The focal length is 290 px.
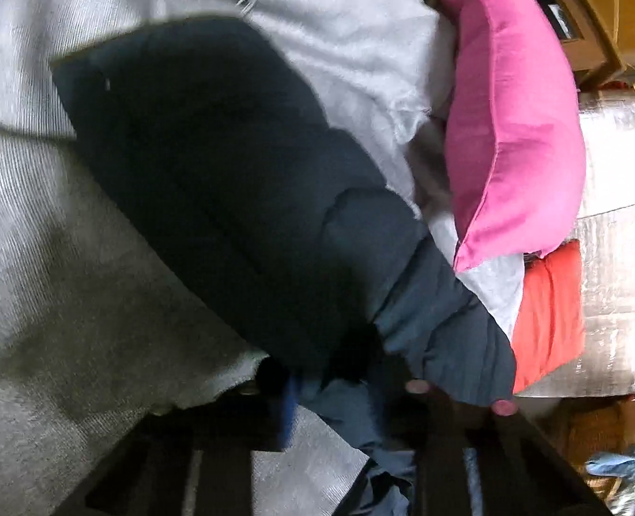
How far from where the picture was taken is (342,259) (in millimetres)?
110

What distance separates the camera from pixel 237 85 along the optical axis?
92 mm

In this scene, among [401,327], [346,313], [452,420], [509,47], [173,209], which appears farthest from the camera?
[509,47]

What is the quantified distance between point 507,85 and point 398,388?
247 mm

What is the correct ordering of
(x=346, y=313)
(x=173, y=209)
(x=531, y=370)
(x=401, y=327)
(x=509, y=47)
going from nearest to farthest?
(x=173, y=209)
(x=346, y=313)
(x=401, y=327)
(x=509, y=47)
(x=531, y=370)

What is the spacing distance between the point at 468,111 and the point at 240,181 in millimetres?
228

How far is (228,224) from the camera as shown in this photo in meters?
0.10

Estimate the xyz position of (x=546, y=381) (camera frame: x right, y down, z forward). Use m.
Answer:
(0.875, 0.478, 0.777)

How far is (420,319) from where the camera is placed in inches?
5.49

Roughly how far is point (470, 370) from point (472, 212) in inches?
4.92

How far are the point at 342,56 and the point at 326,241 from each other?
0.519 ft

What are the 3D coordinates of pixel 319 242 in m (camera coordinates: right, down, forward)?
(0.001, -0.006, 0.105)

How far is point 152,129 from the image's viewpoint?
8.3 cm

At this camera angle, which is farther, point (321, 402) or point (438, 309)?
point (438, 309)

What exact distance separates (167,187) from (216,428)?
7.7cm

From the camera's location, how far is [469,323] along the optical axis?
16.1 centimetres

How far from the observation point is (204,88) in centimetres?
8.6

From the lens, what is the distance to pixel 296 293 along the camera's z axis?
4.09 inches

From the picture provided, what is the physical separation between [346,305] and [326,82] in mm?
160

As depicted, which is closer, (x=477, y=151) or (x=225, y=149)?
(x=225, y=149)

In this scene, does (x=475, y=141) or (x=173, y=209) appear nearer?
(x=173, y=209)

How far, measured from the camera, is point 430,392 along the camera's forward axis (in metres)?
0.07

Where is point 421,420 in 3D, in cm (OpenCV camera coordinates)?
(2.9, 4.5, 6.7)
